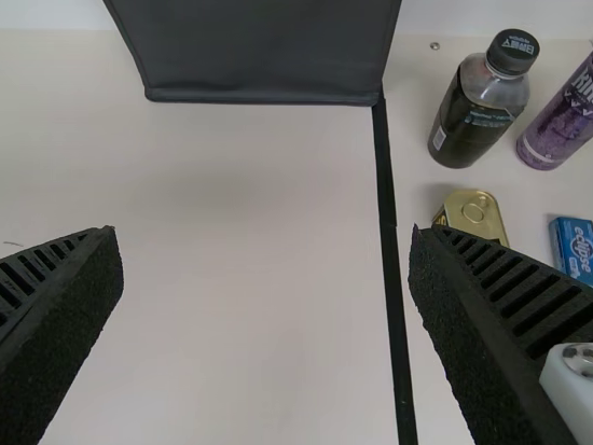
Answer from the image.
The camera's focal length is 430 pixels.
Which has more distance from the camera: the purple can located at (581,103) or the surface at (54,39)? the surface at (54,39)
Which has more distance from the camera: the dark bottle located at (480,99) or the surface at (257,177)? the surface at (257,177)
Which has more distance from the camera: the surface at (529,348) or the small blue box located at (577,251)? the small blue box located at (577,251)
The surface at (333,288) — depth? 44.5 centimeters
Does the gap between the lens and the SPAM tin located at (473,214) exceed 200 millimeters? yep
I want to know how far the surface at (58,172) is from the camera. 49.3 centimeters
